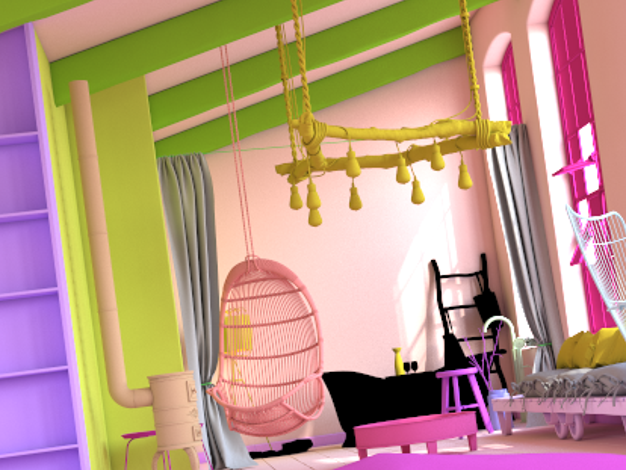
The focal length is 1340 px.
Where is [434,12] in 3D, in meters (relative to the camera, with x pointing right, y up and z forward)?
(1.07, 1.94, 11.87)

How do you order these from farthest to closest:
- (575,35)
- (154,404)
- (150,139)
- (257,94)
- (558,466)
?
(257,94) → (575,35) → (150,139) → (154,404) → (558,466)

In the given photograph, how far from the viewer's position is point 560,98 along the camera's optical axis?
11782 mm

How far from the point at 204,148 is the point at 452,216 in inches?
104

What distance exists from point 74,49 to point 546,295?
4.79 m

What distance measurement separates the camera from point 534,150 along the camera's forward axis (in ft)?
39.5

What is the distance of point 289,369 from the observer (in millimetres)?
13577

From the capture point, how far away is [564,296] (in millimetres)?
11625

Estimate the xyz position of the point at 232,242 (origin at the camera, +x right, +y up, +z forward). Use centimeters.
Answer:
(-81, -8, 1369)

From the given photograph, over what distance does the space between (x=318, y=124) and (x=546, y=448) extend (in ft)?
8.58

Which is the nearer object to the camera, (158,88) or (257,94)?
(158,88)

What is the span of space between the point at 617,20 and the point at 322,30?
305 cm

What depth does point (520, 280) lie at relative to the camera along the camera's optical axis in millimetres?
12035

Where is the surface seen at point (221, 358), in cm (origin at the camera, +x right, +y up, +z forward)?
(-69, -94, 1011)

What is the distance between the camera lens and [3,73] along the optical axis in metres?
8.45

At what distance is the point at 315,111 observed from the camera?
545 inches

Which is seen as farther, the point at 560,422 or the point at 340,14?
the point at 340,14

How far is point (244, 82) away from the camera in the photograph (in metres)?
11.6

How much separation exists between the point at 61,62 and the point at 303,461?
3881mm

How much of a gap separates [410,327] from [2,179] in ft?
20.5

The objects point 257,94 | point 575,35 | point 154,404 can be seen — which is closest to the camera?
point 154,404

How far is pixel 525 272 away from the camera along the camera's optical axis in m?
11.9

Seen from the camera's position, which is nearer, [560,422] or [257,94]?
[560,422]
